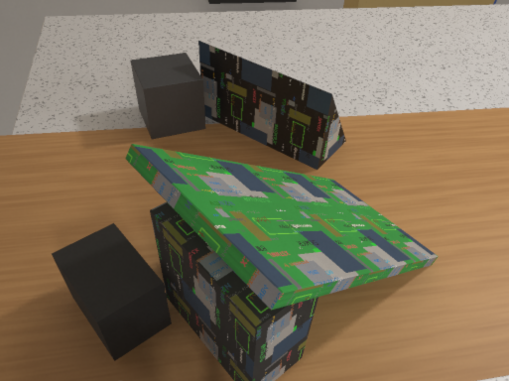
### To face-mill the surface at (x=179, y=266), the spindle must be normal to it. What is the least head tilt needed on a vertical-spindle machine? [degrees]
Around 90°

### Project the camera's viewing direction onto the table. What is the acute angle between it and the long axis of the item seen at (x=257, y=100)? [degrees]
Around 56°

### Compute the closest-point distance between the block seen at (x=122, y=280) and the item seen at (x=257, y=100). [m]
Around 0.185 m

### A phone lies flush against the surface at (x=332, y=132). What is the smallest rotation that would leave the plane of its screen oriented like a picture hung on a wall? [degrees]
Around 0°

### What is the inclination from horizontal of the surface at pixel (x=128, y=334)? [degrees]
Around 90°

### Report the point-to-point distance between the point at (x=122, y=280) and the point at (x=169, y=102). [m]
Around 0.207 m

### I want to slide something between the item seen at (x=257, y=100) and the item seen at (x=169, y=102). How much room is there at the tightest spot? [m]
Around 0.005 m

